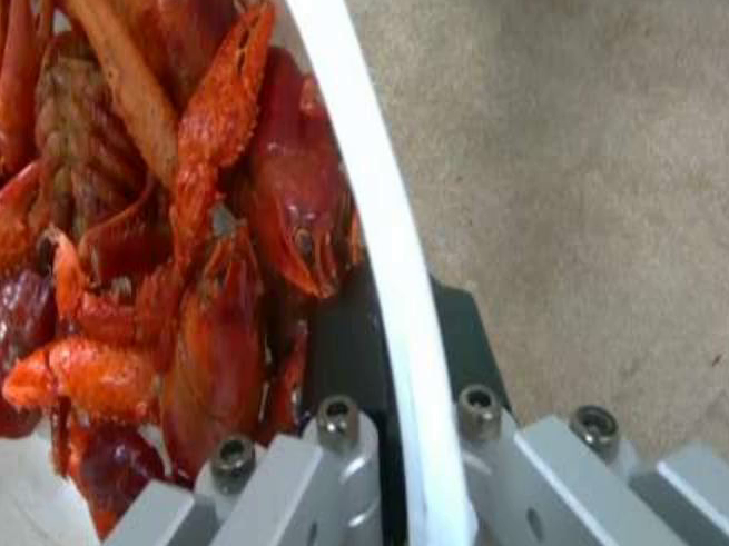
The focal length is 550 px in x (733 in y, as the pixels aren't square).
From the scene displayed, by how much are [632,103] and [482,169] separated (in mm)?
186

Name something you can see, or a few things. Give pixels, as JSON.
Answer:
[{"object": "shrimp", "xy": [138, 202]}, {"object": "container", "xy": [361, 170]}]

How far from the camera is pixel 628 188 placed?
2.192 feet

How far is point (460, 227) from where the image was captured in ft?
2.464

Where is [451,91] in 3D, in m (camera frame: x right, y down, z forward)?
(0.117, -0.185, 0.741)

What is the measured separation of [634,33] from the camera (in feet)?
2.138

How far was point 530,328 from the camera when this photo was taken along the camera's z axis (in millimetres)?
723

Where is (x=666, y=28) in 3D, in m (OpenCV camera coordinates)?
(0.351, -0.214, 0.639)

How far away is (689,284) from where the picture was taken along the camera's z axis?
2.127 ft

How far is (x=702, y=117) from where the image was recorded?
0.633 m

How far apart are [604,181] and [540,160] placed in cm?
7.8

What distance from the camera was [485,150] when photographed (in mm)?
731

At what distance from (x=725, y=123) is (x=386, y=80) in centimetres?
40.4

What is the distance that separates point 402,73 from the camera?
0.765 metres

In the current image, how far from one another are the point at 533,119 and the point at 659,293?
0.706 ft
